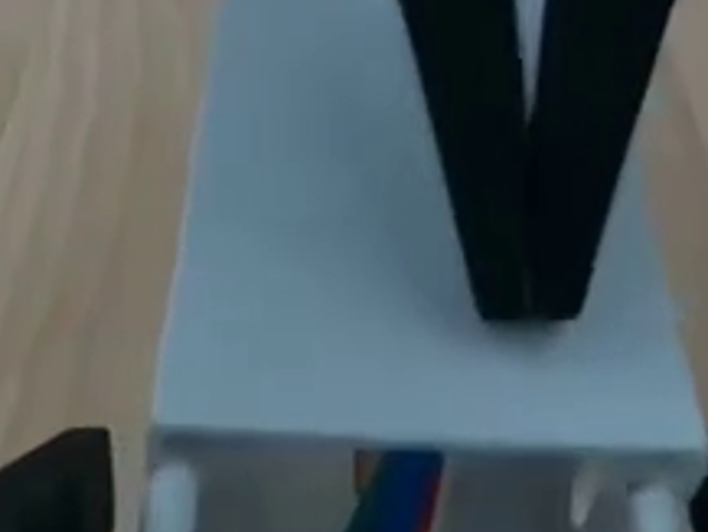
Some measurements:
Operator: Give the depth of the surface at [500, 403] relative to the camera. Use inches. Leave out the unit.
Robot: 3.8
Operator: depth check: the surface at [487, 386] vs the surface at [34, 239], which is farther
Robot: surface at [34, 239]
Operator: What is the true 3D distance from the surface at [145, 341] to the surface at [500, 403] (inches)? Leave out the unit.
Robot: 3.1
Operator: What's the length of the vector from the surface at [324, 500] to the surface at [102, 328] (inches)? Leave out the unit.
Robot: 1.8
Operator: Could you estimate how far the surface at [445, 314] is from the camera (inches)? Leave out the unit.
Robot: 4.1
